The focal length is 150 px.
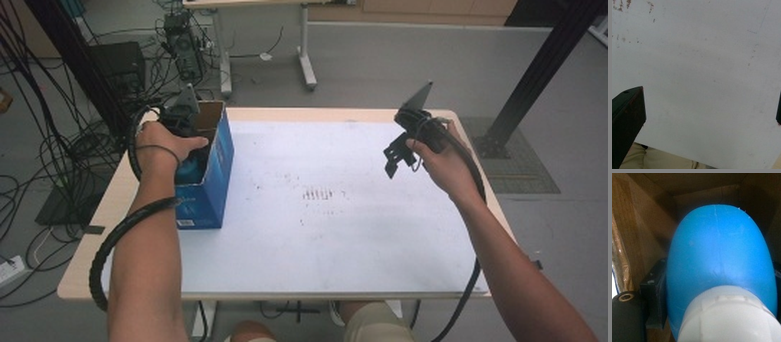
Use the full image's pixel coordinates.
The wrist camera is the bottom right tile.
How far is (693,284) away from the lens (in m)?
0.069

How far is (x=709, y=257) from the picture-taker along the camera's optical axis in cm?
6.8

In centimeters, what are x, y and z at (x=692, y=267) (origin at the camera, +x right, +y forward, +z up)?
(-0.2, 7.0, -0.5)

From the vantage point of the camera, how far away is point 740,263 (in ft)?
0.221

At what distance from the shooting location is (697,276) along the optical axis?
68mm

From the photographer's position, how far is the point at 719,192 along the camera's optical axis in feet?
0.698

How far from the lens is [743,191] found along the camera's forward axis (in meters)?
0.197

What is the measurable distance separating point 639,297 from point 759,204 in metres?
0.138

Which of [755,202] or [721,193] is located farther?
[721,193]

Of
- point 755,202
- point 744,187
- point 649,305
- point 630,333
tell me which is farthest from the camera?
point 744,187

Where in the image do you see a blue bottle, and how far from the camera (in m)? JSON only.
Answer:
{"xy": [719, 254], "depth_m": 0.068}

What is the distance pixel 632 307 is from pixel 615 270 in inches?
1.18

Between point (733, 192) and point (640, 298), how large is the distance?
0.195 metres

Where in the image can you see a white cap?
[730,317]

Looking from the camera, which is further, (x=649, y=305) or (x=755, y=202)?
(x=755, y=202)

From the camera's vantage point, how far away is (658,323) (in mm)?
74

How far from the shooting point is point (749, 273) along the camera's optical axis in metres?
0.068

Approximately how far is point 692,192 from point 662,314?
0.182 metres

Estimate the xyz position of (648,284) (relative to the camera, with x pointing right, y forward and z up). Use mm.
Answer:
(-22, 71, -12)
